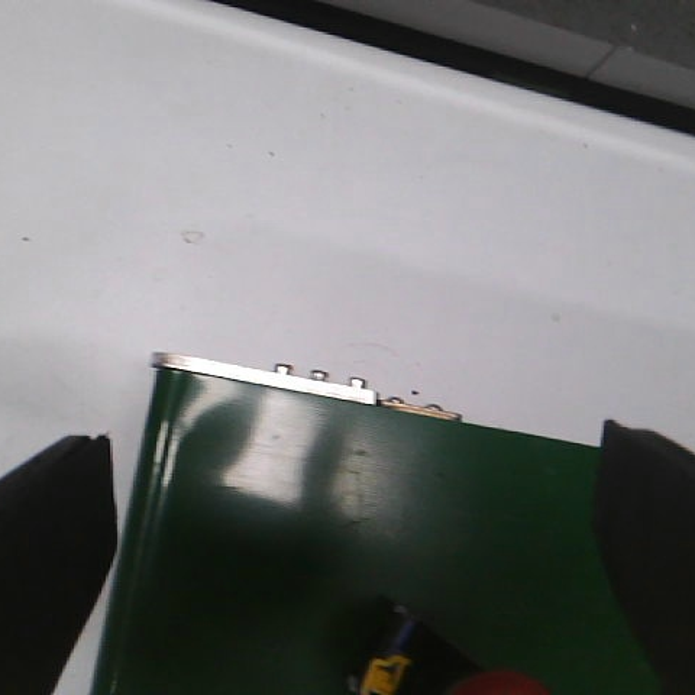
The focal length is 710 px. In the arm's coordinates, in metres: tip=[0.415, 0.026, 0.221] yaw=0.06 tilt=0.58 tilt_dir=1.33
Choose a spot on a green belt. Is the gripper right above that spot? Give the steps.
Green belt: pixel (498, 536)
Spot straight below the gripper: (265, 487)
Offset right in the image ≈ 0.085 m
Offset up in the image ≈ -0.016 m
Image right, in the arm's axes = (cos(yaw), sin(yaw)) = (cos(0.06), sin(0.06)) = (0.998, 0.060)
Image up, in the arm's axes = (-sin(yaw), cos(yaw)) = (-0.060, 0.998)
Move = offset right · image right + offset up · image up = 0.085 · (0.998, 0.060) + (-0.016) · (-0.060, 0.998) = (0.086, -0.011) m
New position = tip + move = (0.415, 0.026) + (0.086, -0.011) = (0.501, 0.015) m
Distance to move = √(0.086² + (-0.011)²) = 0.087 m
Lined up (within 0.02 m)? 0.087 ≥ 0.02, so no
